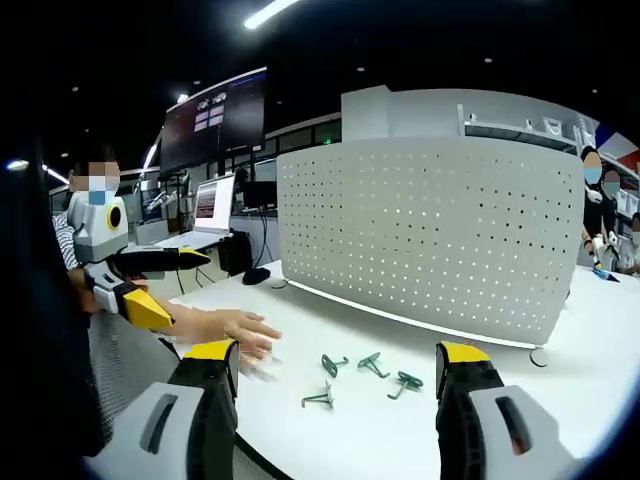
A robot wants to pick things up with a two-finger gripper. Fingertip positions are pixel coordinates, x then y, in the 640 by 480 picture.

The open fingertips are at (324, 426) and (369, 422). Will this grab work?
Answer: No

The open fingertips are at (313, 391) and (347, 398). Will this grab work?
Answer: Yes

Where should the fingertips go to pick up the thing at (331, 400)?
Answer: [[318, 396], [340, 394]]

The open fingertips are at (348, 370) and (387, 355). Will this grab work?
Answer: Yes

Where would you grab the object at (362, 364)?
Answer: [[356, 371], [383, 358]]

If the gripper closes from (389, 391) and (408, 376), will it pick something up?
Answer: Yes

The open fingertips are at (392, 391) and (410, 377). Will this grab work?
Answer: Yes

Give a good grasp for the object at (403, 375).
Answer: [[386, 390], [423, 377]]

